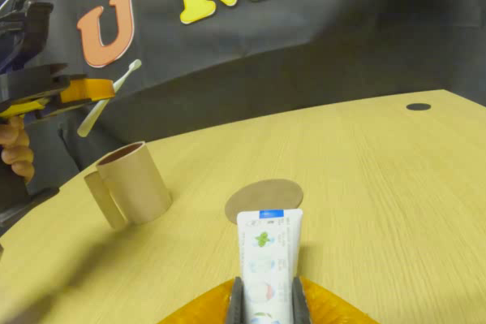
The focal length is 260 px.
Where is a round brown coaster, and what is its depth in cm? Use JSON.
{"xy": [276, 193], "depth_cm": 30.4}
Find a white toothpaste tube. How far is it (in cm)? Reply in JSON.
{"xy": [268, 228], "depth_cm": 14.4}
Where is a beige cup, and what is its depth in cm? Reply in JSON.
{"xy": [125, 183], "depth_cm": 28.6}
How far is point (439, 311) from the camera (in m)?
0.114
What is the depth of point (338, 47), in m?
0.546
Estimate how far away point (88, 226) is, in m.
0.335
